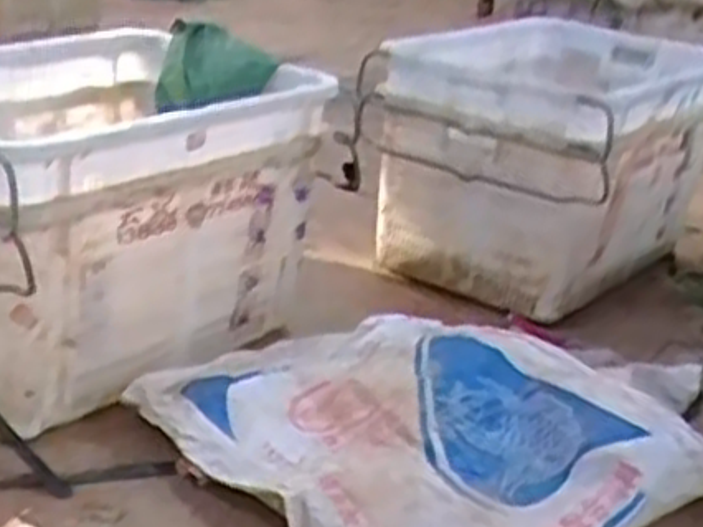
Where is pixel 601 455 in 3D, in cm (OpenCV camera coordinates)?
(30.8, 23.6, 140.4)

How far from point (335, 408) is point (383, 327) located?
0.266 m

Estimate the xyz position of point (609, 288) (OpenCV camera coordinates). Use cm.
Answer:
(46.6, 4.5, 206.3)

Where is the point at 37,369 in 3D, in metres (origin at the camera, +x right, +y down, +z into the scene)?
(-0.394, 0.132, 1.386)

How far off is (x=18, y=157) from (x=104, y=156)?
0.148 meters

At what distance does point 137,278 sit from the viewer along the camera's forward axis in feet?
4.807

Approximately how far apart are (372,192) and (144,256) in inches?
31.34

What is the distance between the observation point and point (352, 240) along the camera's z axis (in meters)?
2.137

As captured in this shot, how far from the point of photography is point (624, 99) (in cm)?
196.7

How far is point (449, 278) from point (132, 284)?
0.693m

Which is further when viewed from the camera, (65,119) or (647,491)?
(65,119)

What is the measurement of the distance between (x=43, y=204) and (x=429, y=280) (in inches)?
34.29

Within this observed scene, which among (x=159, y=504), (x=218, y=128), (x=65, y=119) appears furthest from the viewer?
(x=65, y=119)

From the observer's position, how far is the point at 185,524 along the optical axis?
1.325 meters

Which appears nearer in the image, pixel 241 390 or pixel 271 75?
pixel 241 390

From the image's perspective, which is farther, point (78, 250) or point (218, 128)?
point (218, 128)

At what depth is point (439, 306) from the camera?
78.53 inches

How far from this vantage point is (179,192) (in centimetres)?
145.7

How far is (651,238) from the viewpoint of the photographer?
2.091 m

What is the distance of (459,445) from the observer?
144.8cm

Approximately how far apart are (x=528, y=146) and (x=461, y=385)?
465 millimetres

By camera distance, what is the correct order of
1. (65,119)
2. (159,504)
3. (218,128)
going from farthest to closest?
(65,119)
(218,128)
(159,504)

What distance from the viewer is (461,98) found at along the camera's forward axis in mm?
1840
